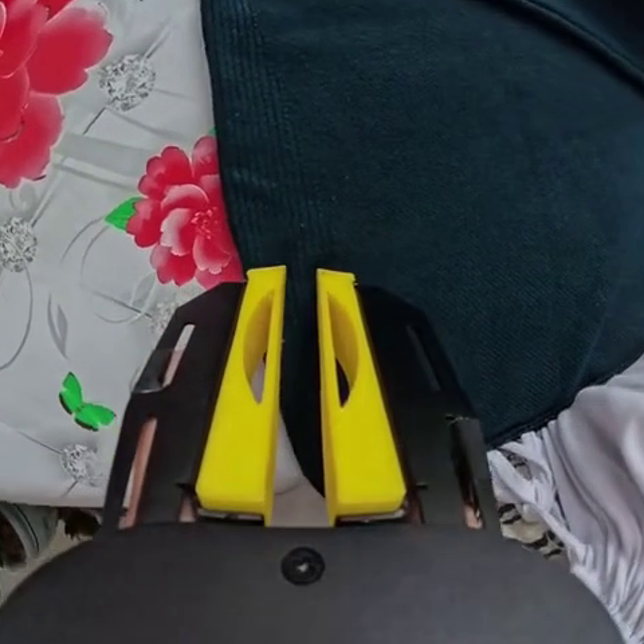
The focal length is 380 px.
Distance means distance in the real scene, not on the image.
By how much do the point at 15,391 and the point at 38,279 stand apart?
0.082 meters

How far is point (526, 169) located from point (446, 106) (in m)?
0.059

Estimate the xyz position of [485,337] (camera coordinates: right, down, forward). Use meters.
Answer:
(0.091, 0.010, 0.200)

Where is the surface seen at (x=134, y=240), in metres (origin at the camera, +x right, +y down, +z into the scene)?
(-0.104, -0.043, 0.190)

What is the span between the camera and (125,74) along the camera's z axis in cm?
16.8

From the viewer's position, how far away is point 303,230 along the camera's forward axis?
18.6 centimetres

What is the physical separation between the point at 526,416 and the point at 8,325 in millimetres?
335

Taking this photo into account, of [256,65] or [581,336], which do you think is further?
[581,336]

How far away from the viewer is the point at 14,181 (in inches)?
7.03

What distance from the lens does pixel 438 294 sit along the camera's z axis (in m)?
0.195

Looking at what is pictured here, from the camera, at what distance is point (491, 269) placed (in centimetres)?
19.3

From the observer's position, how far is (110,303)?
0.641 feet

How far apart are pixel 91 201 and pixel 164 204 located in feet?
0.153

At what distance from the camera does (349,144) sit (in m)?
0.179

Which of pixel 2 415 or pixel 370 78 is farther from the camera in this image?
pixel 2 415

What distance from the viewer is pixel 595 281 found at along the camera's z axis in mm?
197

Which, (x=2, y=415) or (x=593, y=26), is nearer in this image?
(x=593, y=26)

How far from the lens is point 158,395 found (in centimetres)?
8.0

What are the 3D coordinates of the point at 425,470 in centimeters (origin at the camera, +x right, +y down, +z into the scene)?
(2.0, 2.9, 7.0)

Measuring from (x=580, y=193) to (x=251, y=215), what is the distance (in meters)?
0.194

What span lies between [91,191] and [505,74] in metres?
0.251
